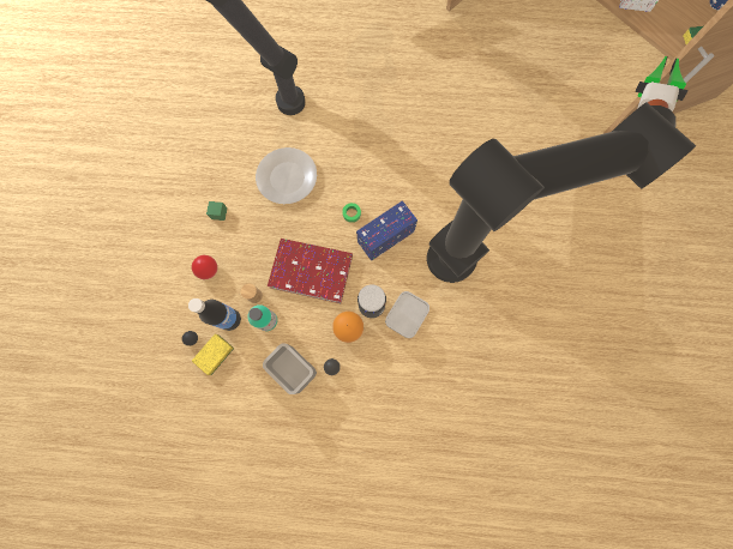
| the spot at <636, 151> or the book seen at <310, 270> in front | spot at <636, 151> |
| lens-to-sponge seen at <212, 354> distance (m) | 1.09 |
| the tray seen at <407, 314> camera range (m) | 1.13 |
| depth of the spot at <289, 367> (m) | 1.10 |
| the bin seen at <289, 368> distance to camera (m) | 1.10 |
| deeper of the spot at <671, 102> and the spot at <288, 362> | spot at <288, 362> |
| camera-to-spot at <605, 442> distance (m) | 1.05 |
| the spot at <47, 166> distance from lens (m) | 1.25 |
